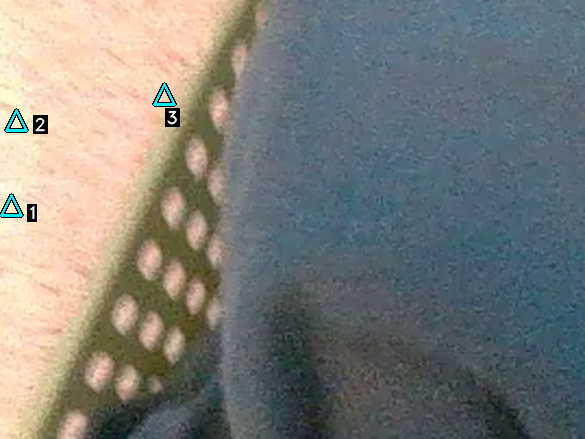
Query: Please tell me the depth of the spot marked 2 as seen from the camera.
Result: about 330 millimeters
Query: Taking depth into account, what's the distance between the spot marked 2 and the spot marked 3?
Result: about 56 millimeters
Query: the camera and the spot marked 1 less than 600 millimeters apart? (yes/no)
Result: yes
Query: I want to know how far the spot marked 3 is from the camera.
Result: about 321 millimeters
